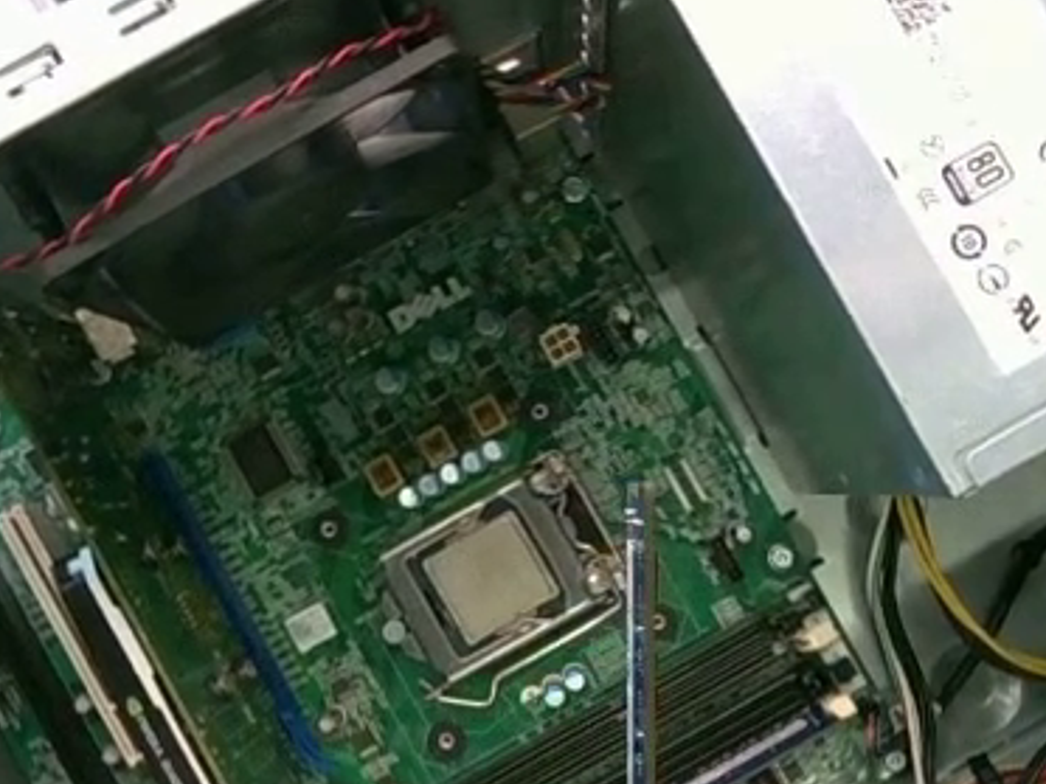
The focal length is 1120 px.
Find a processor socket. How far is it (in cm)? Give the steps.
Location: (510, 574)
Edges: (413, 634), (599, 522)
Apparent span = √((599 - 413)² + (634 - 522)²) = 217 px
Actual span ≈ 6.6 cm
Distance = focal length × actual span / apparent span = 1120 × 6.6 / 217 = 34.1 cm
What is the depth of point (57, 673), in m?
0.339
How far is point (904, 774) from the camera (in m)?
0.347
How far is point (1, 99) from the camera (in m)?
0.192
